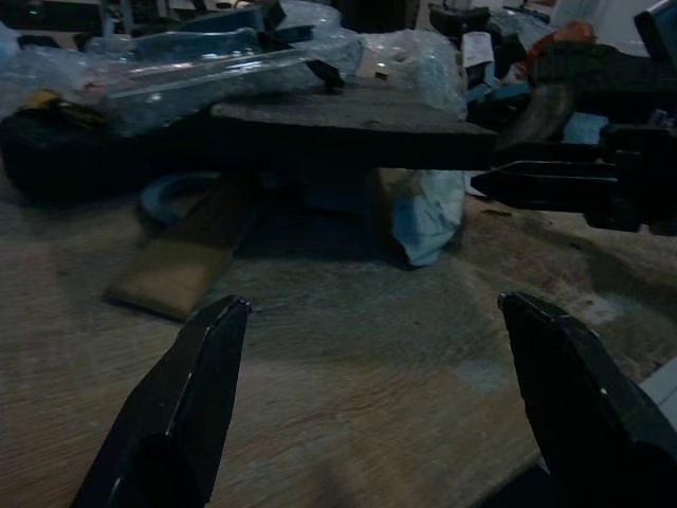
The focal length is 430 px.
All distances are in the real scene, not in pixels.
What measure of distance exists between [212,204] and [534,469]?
19.2 cm

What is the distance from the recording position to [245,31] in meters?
0.297

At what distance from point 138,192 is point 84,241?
2.08 inches

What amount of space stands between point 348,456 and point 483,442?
4.9 cm

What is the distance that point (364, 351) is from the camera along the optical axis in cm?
17.5

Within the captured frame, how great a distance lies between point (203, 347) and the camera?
80 millimetres

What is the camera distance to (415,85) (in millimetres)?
416

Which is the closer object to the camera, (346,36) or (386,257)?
(386,257)

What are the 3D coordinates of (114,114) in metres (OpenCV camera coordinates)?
(-0.123, -0.073, 0.229)

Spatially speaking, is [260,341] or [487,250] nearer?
[260,341]

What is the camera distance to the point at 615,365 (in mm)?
75

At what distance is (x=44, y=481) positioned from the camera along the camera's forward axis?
119 millimetres

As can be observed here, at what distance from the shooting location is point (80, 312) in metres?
0.169

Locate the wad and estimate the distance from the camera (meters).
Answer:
(422,213), 0.254 meters

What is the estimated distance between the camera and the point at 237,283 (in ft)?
0.644

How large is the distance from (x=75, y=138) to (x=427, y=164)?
18.3 centimetres

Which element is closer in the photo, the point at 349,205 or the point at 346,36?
the point at 349,205

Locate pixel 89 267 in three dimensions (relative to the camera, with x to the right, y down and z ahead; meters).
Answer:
(-0.113, 0.006, 0.191)
